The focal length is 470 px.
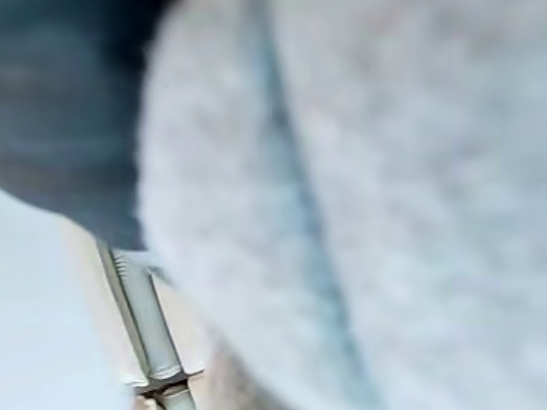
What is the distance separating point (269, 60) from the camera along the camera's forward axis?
6.4 centimetres

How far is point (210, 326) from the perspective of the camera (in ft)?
0.228

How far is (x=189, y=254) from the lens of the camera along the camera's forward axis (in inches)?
2.56

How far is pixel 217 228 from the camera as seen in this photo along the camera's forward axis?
0.212 feet

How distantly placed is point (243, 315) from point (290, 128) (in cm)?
2.7

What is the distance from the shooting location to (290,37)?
62mm

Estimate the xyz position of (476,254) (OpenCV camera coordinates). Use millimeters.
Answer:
(25, 6, 59)

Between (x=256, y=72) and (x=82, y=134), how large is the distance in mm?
26

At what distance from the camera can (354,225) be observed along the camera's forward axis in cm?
6.3

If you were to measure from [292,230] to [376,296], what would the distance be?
0.014 metres

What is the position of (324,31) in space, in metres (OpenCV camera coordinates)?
(0.006, -0.022, 0.061)

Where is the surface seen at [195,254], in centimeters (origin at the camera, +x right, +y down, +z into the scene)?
(-1.1, 0.7, 6.5)

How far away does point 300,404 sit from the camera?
65 mm

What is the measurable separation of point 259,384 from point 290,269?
19 mm

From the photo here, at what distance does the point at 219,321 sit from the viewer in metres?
0.068

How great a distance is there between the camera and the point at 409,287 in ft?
0.206
